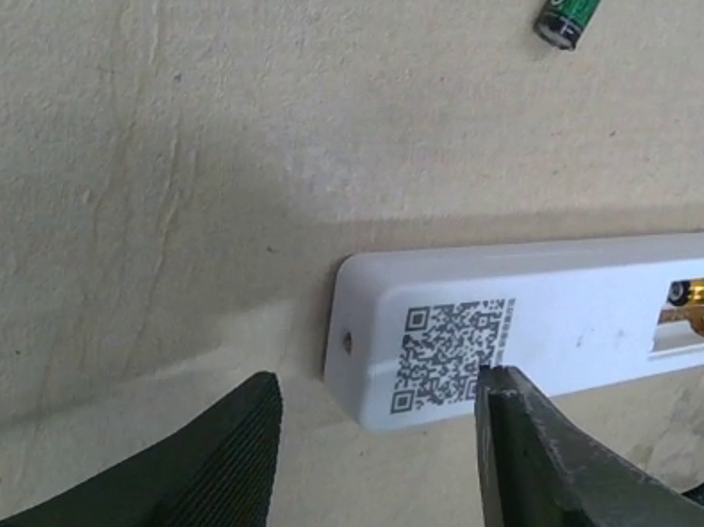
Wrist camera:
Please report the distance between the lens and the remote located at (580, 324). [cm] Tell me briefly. That's 18.2 cm.
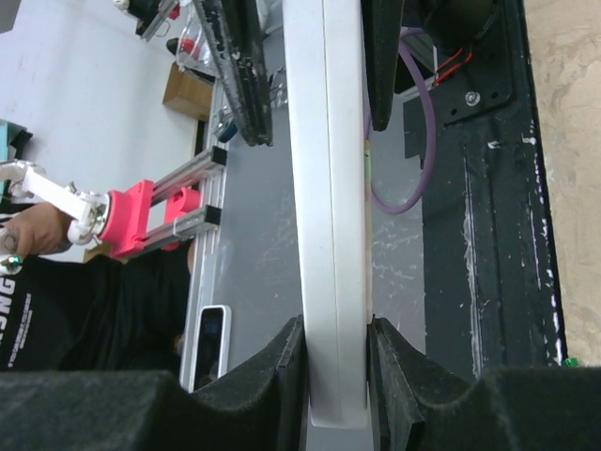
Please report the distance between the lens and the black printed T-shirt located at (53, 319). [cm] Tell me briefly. That's 96.8 cm.
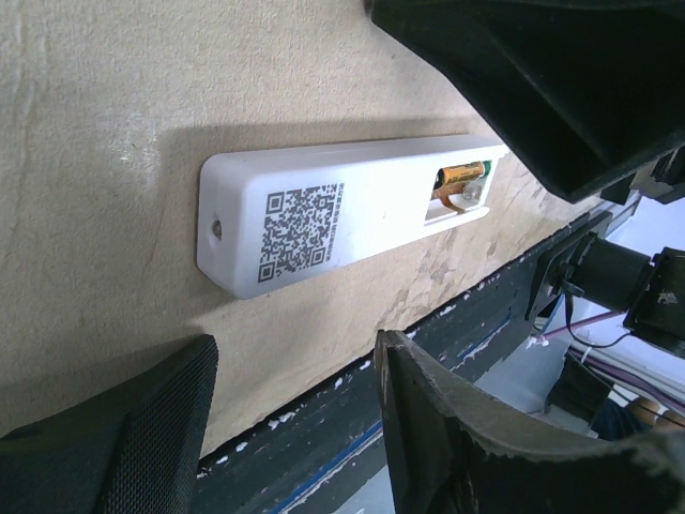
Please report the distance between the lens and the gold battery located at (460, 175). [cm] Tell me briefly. That's 19.0 cm.
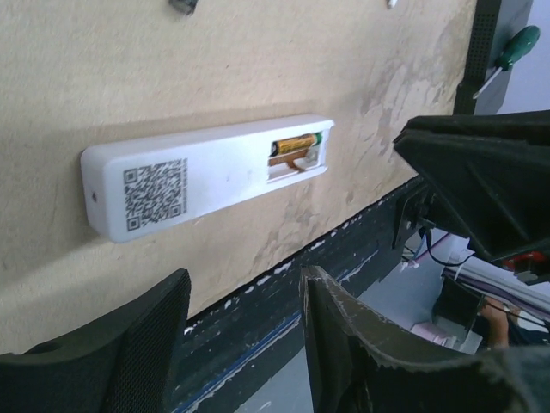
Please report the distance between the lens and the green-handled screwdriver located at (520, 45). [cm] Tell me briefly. That's 46.2 cm.
